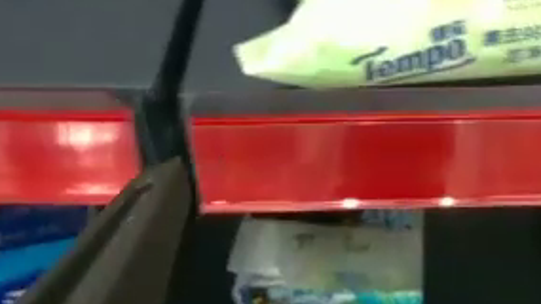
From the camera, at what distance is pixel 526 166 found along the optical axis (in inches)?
8.65

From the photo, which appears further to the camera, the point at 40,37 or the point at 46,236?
the point at 46,236

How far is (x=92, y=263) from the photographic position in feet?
0.33

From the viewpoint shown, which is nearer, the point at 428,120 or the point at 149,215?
the point at 149,215

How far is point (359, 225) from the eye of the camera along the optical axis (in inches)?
17.72

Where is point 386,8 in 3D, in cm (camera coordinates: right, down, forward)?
(3.9, -4.8, 21.0)

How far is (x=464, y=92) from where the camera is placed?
0.709ft

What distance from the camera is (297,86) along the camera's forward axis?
0.755ft

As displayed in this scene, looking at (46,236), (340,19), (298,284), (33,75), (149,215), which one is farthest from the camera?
(46,236)

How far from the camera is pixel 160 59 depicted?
25.5cm

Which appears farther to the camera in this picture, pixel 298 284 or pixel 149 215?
pixel 298 284

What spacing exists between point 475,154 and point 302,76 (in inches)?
2.67

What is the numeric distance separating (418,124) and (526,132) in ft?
0.13

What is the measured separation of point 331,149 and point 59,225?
38.5cm

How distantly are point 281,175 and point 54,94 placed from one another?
0.09 m

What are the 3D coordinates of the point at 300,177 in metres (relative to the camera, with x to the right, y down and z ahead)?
(0.012, 0.010, 0.240)

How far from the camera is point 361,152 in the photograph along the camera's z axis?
22.9 centimetres

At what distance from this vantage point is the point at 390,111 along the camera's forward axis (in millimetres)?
221

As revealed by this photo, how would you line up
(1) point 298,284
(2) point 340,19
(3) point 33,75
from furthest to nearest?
(1) point 298,284, (3) point 33,75, (2) point 340,19

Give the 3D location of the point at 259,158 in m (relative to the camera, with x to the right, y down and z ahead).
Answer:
(-0.004, 0.003, 0.239)

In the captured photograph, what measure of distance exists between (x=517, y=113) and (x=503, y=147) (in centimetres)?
1.3

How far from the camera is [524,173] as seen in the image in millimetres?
222

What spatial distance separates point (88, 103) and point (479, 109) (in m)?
0.14
